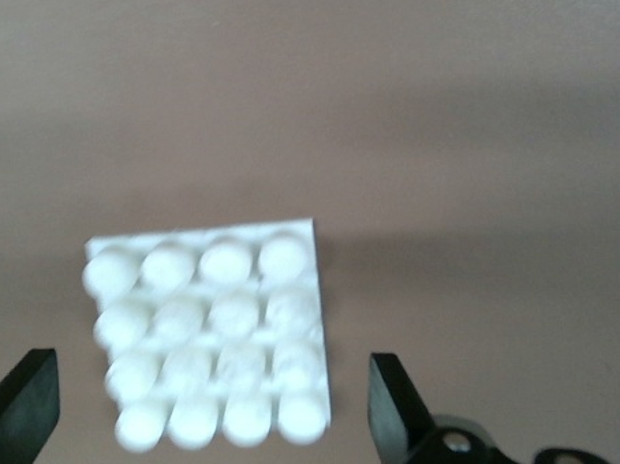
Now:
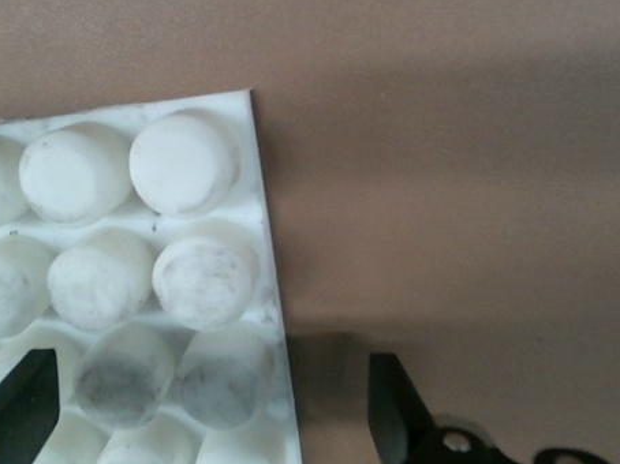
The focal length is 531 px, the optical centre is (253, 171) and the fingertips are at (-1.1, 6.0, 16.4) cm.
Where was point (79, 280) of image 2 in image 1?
[229, 317]
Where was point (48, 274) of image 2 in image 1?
[211, 313]
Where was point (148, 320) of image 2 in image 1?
[260, 336]
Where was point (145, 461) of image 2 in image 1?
[255, 408]
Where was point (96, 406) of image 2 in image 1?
[232, 379]
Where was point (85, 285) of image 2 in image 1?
[232, 319]
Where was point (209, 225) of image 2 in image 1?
[293, 287]
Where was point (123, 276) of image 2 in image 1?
[250, 314]
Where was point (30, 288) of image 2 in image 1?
[198, 320]
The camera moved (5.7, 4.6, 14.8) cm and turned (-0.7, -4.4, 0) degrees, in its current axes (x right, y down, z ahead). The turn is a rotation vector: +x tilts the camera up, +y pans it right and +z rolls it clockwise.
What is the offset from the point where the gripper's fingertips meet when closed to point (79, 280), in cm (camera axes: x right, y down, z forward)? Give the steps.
In image 1: (229, 317)
Lens distortion: small
With the camera's turn undone = (229, 317) rotated by (0.7, 4.4, 0) degrees = (270, 310)
Parallax in x = 270 - 79 = 191 px
Pixels from centre = 270 - 253 = 17 px
Depth = (focal length * move right - pixels from centre * move ahead) / parallax = (531 * 5.7 - 17 * 14.8) / 191 = (3026.7 - 251.6) / 191 = 2775.1 / 191 = 14.5 cm
Right of the camera = (x - centre x) * depth / focal length = (79 - 253) * 14.5 / 531 = -4.8 cm
Down from the camera = (y - centre y) * depth / focal length = (280 - 171) * 14.5 / 531 = 3.0 cm
From the fingertips = (right, down, depth) - fingertips = (-4.8, 3.0, 14.5) - (-1.1, 6.0, 16.4) = (-3.7, -3.0, -1.9) cm
Is that point where the fingertips would close? no
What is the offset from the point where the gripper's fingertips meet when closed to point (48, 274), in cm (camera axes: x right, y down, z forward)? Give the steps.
In image 1: (211, 313)
Lens distortion: small
With the camera's turn undone = (211, 313) rotated by (0.7, 4.4, 0) degrees = (252, 306)
Parallax in x = 252 - 48 = 204 px
Pixels from centre = 252 - 253 = -1 px
Depth = (focal length * move right - pixels from centre * move ahead) / parallax = (531 * 5.7 - (-1) * 14.8) / 204 = (3026.7 - (-14.8)) / 204 = 3041.5 / 204 = 14.9 cm
Right of the camera = (x - centre x) * depth / focal length = (48 - 253) * 14.9 / 531 = -5.8 cm
Down from the camera = (y - centre y) * depth / focal length = (274 - 171) * 14.9 / 531 = 2.9 cm
From the fingertips = (right, down, depth) - fingertips = (-5.8, 2.9, 14.9) - (-1.1, 6.0, 16.4) = (-4.7, -3.1, -1.5) cm
Is that point where the fingertips would close? no
